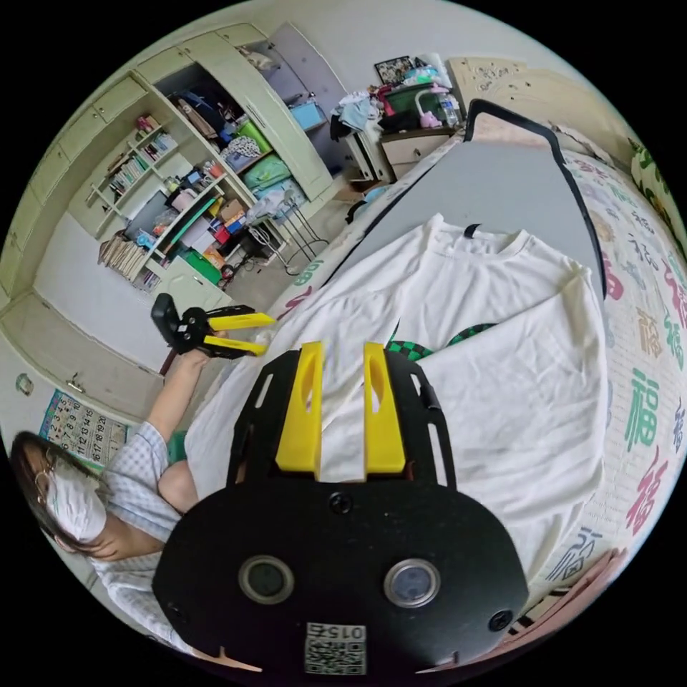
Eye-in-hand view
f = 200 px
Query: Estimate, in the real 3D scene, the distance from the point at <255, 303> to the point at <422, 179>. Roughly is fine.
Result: 1540 millimetres
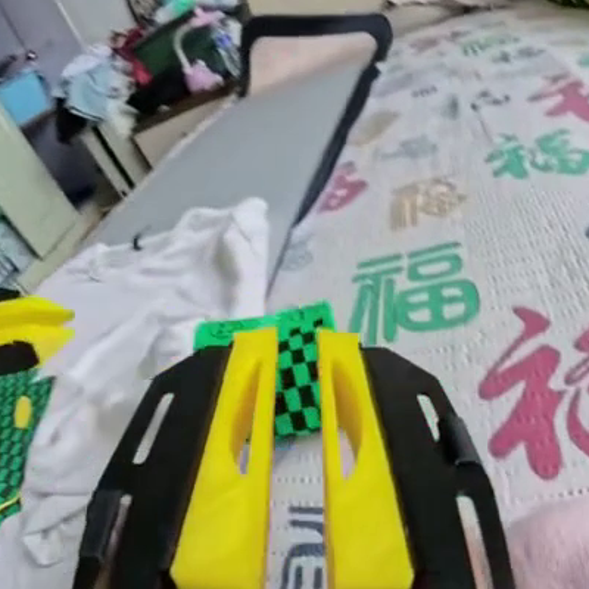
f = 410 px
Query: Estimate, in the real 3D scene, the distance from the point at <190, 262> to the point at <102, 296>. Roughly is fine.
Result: 145 millimetres
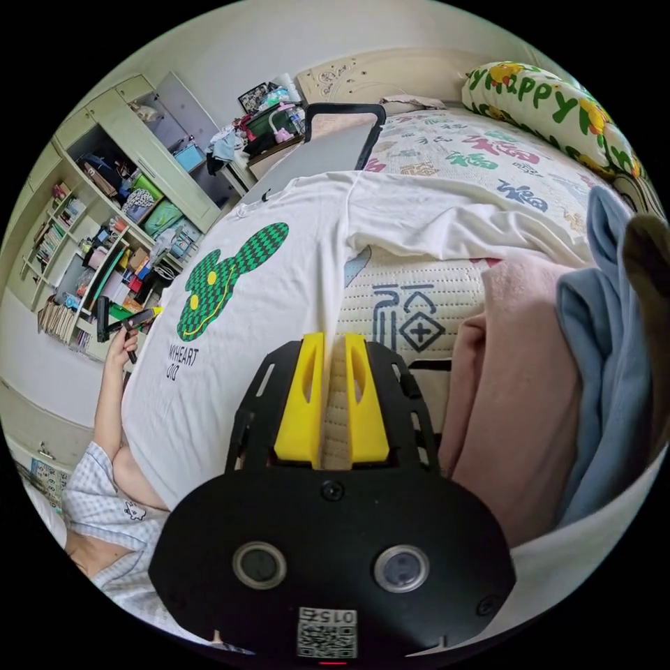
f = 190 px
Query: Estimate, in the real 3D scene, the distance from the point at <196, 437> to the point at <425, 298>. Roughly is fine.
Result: 325 millimetres
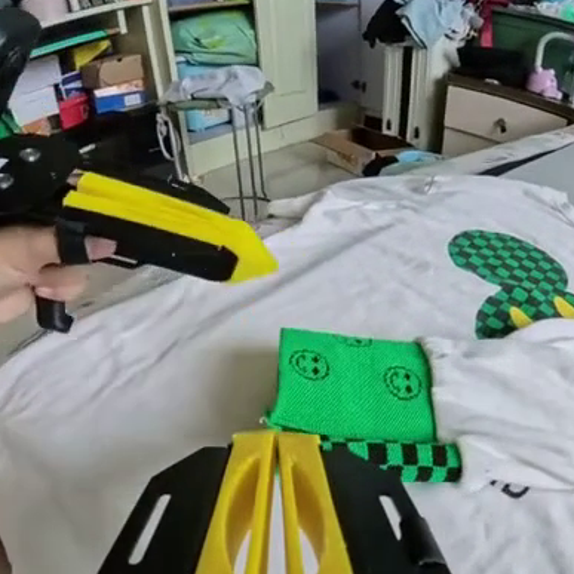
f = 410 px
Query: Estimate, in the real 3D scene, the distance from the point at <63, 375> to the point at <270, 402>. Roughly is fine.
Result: 169 millimetres
